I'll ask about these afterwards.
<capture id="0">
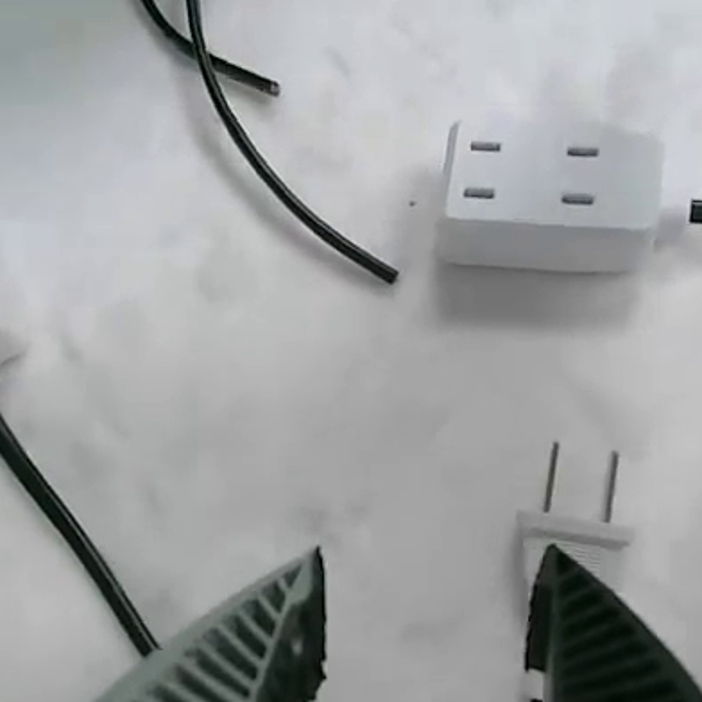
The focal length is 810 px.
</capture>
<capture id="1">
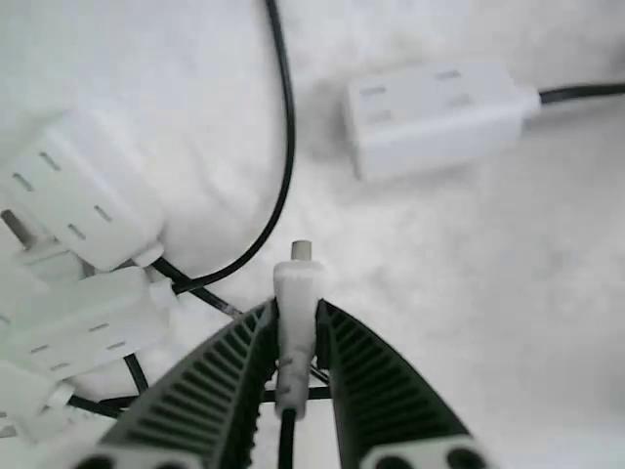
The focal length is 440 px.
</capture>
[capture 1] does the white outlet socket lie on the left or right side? right
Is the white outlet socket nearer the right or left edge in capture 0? right
